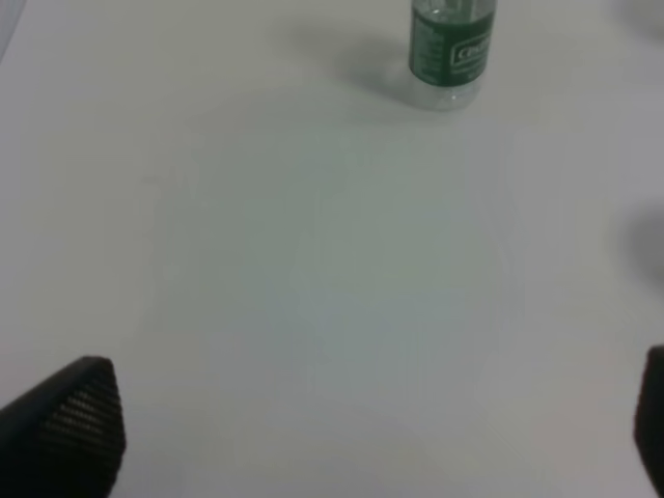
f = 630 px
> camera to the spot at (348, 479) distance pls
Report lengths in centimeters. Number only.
30.4
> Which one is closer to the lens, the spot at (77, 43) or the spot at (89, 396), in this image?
spot at (89, 396)
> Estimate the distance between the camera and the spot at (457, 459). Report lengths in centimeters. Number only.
30.9
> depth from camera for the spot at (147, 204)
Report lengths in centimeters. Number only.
41.2
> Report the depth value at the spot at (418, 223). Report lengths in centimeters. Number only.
39.6
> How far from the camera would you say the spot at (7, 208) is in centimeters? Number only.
41.4
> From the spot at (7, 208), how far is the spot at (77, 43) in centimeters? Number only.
17.7
